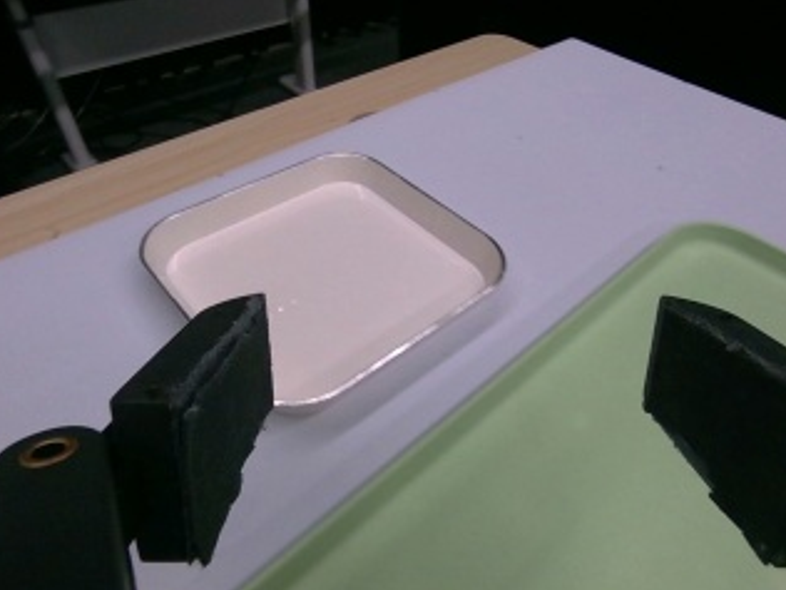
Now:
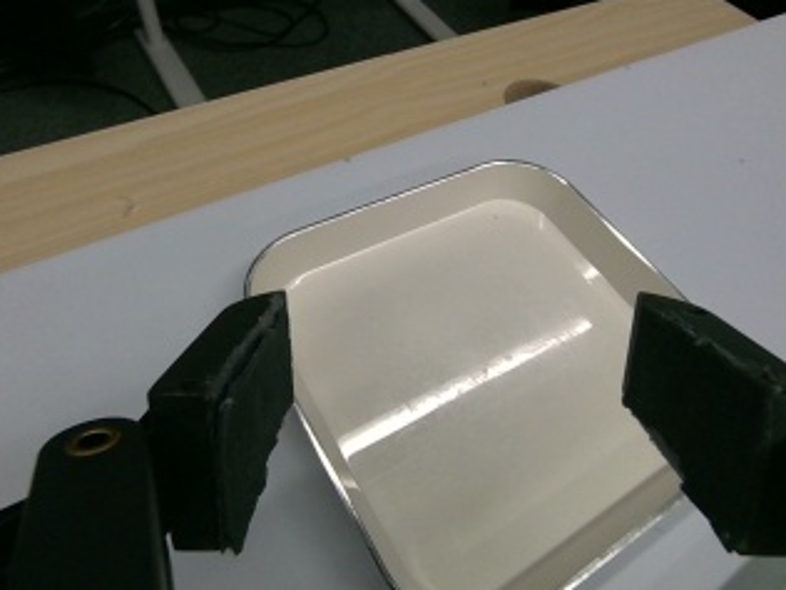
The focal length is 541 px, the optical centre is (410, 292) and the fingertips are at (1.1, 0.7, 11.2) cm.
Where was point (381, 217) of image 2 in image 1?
[242, 200]
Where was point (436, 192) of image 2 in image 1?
[283, 179]
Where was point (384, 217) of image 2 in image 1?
[244, 200]
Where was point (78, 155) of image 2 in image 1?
[12, 207]
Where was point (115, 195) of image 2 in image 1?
[43, 228]
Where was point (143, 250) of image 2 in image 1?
[64, 250]
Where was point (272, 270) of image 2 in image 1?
[159, 244]
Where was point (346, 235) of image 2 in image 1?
[216, 215]
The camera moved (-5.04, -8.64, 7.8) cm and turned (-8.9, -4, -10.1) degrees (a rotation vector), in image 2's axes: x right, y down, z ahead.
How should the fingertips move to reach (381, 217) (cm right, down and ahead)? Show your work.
In image 1: (242, 200)
Lens distortion: small
With the camera's turn undone = (242, 200) rotated by (8.9, 4, 10.1) degrees = (303, 87)
Parallax in y = 87 − 217 = -130 px
Pixels from centre = 87 − 292 = -205 px
Depth = (focal length × move down − pixels from centre × move ahead) ÷ parallax = (541 × (-8.64) − (-205) × 7.8) ÷ (-130) = (-4674.24 − (-1599)) ÷ (-130) = -3075.24 ÷ (-130) = 23.7 cm
Right of the camera = (x − centre x) × depth ÷ focal length = (381 − 410) × 23.7 ÷ 541 = -1.3 cm
Down from the camera = (y − centre y) × depth ÷ focal length = (217 − 292) × 23.7 ÷ 541 = -3.3 cm
From the fingertips = (right, down, depth) − fingertips = (-1.3, -3.3, 23.7) − (1.1, 0.7, 11.2) = (-2.4, -4.0, 12.5) cm
If I closed now, would that point be between the fingertips? no
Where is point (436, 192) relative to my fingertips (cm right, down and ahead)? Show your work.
In image 1: (283, 179)
Lens distortion: small
With the camera's turn undone = (283, 179) rotated by (8.9, 4, 10.1) degrees = (347, 72)
Parallax in y = 72 − 192 = -120 px
Pixels from centre = 72 − 292 = -220 px
Depth = (focal length × move down − pixels from centre × move ahead) ÷ parallax = (541 × (-8.64) − (-220) × 7.8) ÷ (-120) = (-4674.24 − (-1716)) ÷ (-120) = -2958.24 ÷ (-120) = 24.7 cm
Right of the camera = (x − centre x) × depth ÷ focal length = (436 − 410) × 24.7 ÷ 541 = 1.2 cm
Down from the camera = (y − centre y) × depth ÷ focal length = (192 − 292) × 24.7 ÷ 541 = -4.6 cm
From the fingertips = (right, down, depth) − fingertips = (1.2, -4.6, 24.7) − (1.1, 0.7, 11.2) = (0.1, -5.3, 13.5) cm
If I closed now, would that point be between the fingertips? no
